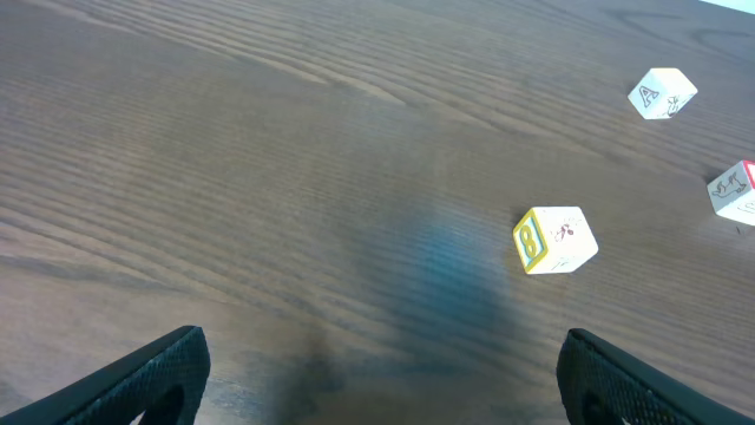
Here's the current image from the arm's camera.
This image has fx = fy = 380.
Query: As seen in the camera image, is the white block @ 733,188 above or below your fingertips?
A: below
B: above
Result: B
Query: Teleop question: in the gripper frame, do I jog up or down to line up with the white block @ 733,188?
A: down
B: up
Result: A
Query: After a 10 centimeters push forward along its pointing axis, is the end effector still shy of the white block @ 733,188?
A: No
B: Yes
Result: B
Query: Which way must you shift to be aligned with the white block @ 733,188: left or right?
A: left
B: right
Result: B
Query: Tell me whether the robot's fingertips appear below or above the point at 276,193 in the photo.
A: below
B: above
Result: A
